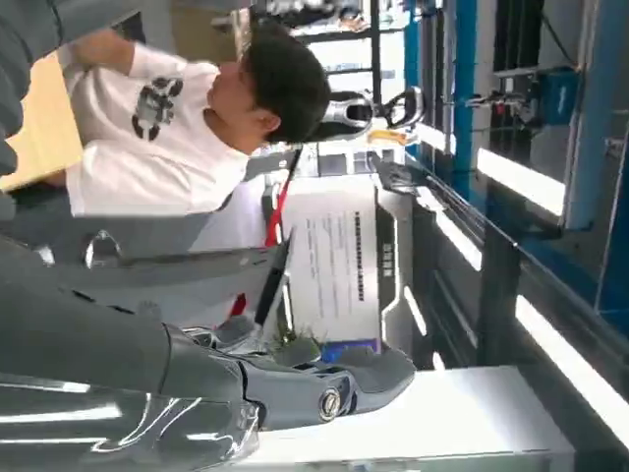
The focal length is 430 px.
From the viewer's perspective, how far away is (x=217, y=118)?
0.910 metres

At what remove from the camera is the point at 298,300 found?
8.376 m

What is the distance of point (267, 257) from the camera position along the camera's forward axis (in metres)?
1.511

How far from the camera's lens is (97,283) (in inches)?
55.14

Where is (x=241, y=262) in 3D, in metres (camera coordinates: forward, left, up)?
(1.490, 0.258, -0.092)

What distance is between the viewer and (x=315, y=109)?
0.863 m

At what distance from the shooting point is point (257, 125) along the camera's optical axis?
890mm

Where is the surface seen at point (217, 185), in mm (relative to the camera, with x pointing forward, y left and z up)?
(903, 207, 108)

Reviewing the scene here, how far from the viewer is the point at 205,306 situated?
152.6cm

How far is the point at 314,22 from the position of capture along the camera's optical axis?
4077 millimetres

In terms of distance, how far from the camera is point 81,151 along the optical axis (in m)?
0.737
